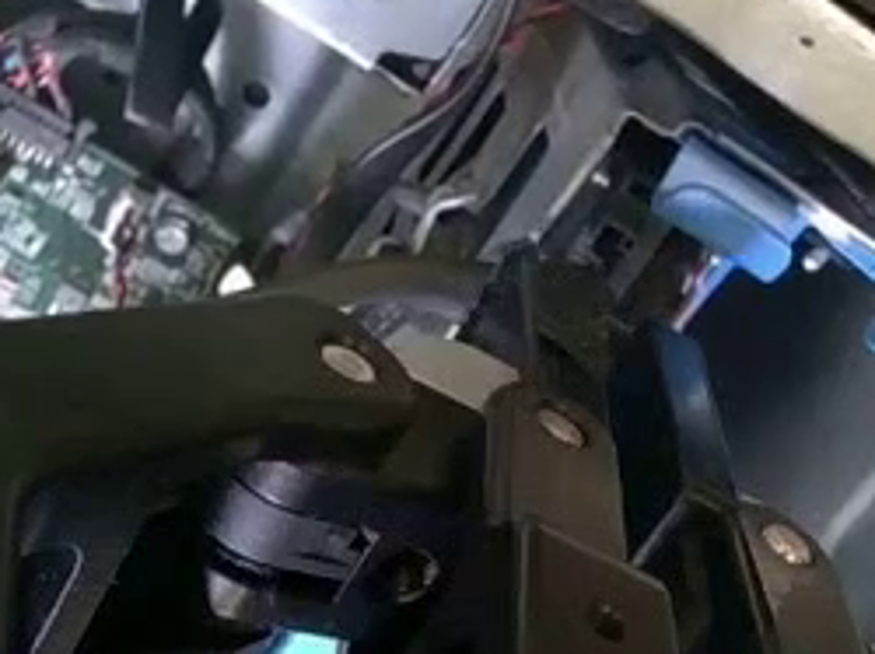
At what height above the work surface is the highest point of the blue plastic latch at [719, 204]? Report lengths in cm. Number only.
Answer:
15.4
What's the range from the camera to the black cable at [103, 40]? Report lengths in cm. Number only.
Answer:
27.2
